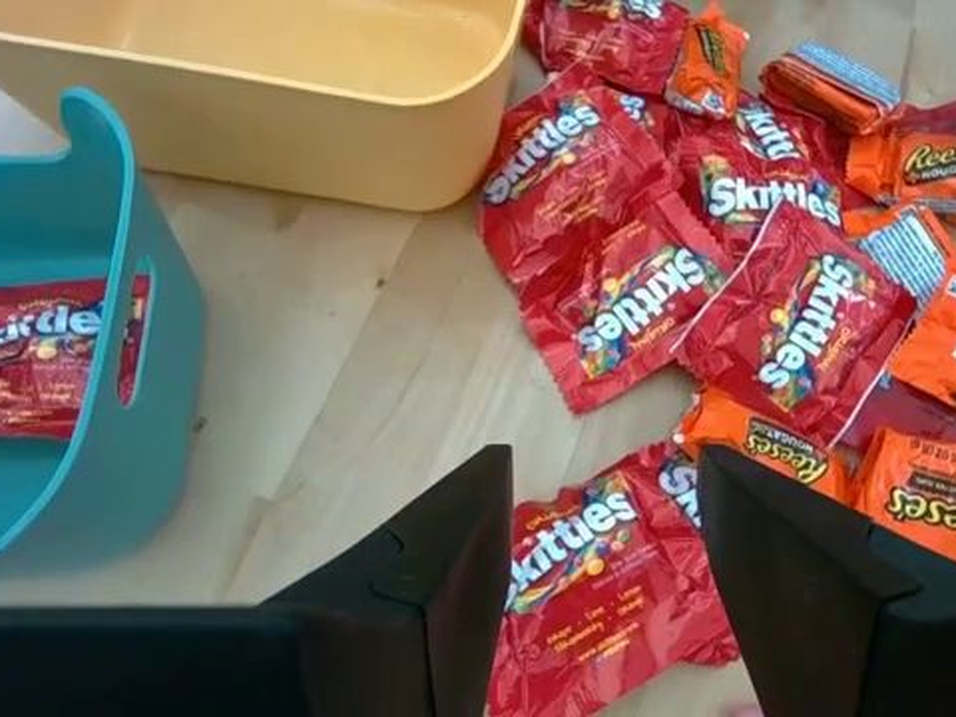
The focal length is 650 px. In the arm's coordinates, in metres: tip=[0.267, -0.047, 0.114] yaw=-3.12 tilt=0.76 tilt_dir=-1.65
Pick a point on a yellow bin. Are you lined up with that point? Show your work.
Yellow bin: pixel (325, 98)
Going straight down, the gripper lands at: (556, 555)
Offset right in the picture ≈ -0.076 m
Offset up in the picture ≈ 0.125 m
Picture right, in the arm's axes = (cos(yaw), sin(yaw)) = (cos(-3.12), sin(-3.12)) = (-1.000, -0.022)
Picture up, in the arm's axes = (-sin(yaw), cos(yaw)) = (0.022, -1.000)
Move = offset right · picture right + offset up · picture up = -0.076 · (-1.000, -0.022) + 0.125 · (0.022, -1.000) = (0.079, -0.123) m
New position = tip + move = (0.267, -0.047) + (0.079, -0.123) = (0.346, -0.170) m
Distance to move = √(0.079² + (-0.123)²) = 0.146 m
Lined up (within 0.02 m)? 0.146 ≥ 0.02, so no
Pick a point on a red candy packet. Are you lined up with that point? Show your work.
Red candy packet: pixel (16, 331)
Going straight down, the gripper lands at: (556, 555)
Offset right in the picture ≈ -0.188 m
Offset up in the picture ≈ 0.072 m
Picture right, in the arm's axes = (cos(yaw), sin(yaw)) = (cos(-3.12), sin(-3.12)) = (-1.000, -0.022)
Picture up, in the arm's axes = (-sin(yaw), cos(yaw)) = (0.022, -1.000)
Move = offset right · picture right + offset up · picture up = -0.188 · (-1.000, -0.022) + 0.072 · (0.022, -1.000) = (0.190, -0.068) m
New position = tip + move = (0.267, -0.047) + (0.190, -0.068) = (0.457, -0.115) m
Distance to move = √(0.190² + (-0.068)²) = 0.202 m
Lined up (within 0.02 m)? 0.202 ≥ 0.02, so no
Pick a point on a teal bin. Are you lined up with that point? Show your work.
Teal bin: pixel (42, 236)
Going straight down, the gripper lands at: (556, 555)
Offset right in the picture ≈ -0.193 m
Offset up in the picture ≈ 0.112 m
Picture right, in the arm's axes = (cos(yaw), sin(yaw)) = (cos(-3.12), sin(-3.12)) = (-1.000, -0.022)
Picture up, in the arm's axes = (-sin(yaw), cos(yaw)) = (0.022, -1.000)
Move = offset right · picture right + offset up · picture up = -0.193 · (-1.000, -0.022) + 0.112 · (0.022, -1.000) = (0.195, -0.108) m
New position = tip + move = (0.267, -0.047) + (0.195, -0.108) = (0.462, -0.155) m
Distance to move = √(0.195² + (-0.108)²) = 0.223 m
Lined up (within 0.02 m)? 0.223 ≥ 0.02, so no
